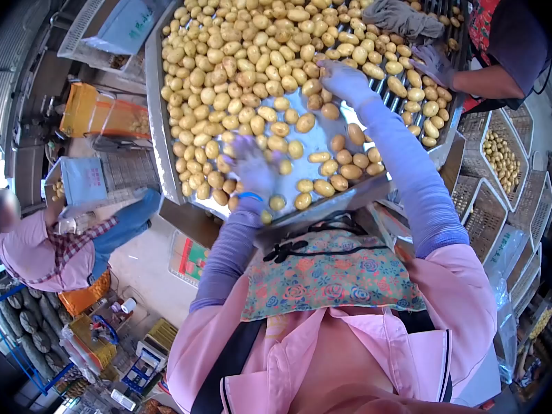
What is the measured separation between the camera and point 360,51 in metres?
0.405

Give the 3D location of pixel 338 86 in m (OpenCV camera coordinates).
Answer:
(0.124, -0.235, 0.351)

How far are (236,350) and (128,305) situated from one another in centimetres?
243.2

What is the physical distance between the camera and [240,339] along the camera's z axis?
206mm

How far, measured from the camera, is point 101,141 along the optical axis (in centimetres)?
76.0

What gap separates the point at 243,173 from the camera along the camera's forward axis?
0.511m

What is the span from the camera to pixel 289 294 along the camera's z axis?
24.3 centimetres

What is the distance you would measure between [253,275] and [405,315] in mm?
224

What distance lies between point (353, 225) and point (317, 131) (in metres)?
0.253

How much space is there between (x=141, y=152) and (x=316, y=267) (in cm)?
155.5

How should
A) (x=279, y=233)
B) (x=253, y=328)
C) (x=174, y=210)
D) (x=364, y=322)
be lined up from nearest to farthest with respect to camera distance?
1. (x=364, y=322)
2. (x=253, y=328)
3. (x=279, y=233)
4. (x=174, y=210)

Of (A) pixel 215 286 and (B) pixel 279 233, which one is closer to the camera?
(A) pixel 215 286

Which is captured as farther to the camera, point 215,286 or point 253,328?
point 215,286

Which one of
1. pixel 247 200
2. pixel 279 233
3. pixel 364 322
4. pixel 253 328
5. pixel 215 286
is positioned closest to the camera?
pixel 364 322

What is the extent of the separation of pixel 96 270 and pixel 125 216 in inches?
17.46

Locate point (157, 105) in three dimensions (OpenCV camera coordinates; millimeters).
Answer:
(-351, -303, 503)

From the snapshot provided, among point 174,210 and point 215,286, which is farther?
point 174,210

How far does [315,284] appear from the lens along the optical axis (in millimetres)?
245

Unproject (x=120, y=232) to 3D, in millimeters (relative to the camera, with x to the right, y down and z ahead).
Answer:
(-987, 165, 1073)

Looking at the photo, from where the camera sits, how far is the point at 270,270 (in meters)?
0.305

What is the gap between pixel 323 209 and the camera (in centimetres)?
51.4

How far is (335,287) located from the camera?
0.737 ft

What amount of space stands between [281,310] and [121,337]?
3.159 m
